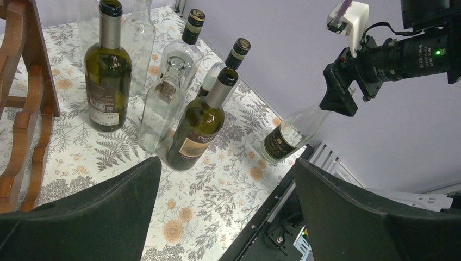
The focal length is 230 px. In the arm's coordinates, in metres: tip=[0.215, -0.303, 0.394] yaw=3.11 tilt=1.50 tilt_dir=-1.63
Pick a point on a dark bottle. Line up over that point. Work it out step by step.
Dark bottle: pixel (242, 45)
Spot straight below the gripper: (143, 251)
Gap right in the picture ≈ 0.068 m
Gap up in the picture ≈ 0.297 m
Picture right, in the arm's axes = (cos(yaw), sin(yaw)) = (cos(3.11), sin(3.11)) = (-1.000, 0.032)
Picture up, in the arm's axes = (-sin(yaw), cos(yaw)) = (-0.032, -1.000)
Move = gap right · picture right + gap up · picture up = 0.068 · (-1.000, 0.032) + 0.297 · (-0.032, -1.000) = (-0.078, -0.295) m
Target = tip + move = (0.215, -0.303) + (-0.078, -0.295) = (0.137, -0.598) m
Length of the move = √((-0.078)² + (-0.295)²) = 0.305 m
Lined up before the move (within 0.02 m)? 0.305 ≥ 0.02, so no
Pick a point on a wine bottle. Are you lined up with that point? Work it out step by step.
Wine bottle: pixel (107, 61)
Spot straight below the gripper: (143, 251)
Gap right in the picture ≈ -0.134 m
Gap up in the picture ≈ 0.235 m
Picture right, in the arm's axes = (cos(yaw), sin(yaw)) = (cos(3.11), sin(3.11)) = (-1.000, 0.032)
Picture up, in the arm's axes = (-sin(yaw), cos(yaw)) = (-0.032, -1.000)
Move = gap right · picture right + gap up · picture up = -0.134 · (-1.000, 0.032) + 0.235 · (-0.032, -1.000) = (0.126, -0.239) m
Target = tip + move = (0.215, -0.303) + (0.126, -0.239) = (0.341, -0.542) m
Length of the move = √(0.126² + (-0.239)²) = 0.270 m
Lined up (within 0.02 m)? 0.270 ≥ 0.02, so no
